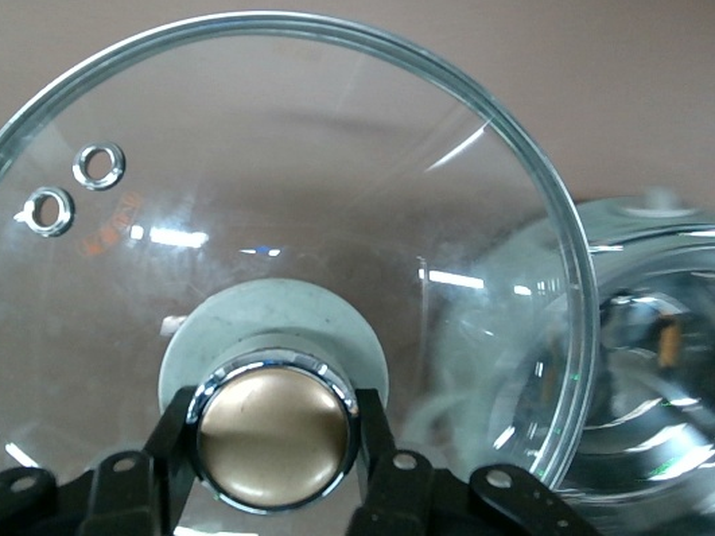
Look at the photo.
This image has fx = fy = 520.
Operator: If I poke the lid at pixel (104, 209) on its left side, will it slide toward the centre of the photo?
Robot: yes
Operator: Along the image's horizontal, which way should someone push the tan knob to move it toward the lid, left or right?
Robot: left
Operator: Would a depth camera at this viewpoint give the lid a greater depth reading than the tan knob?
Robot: yes
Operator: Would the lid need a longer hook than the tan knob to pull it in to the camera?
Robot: yes
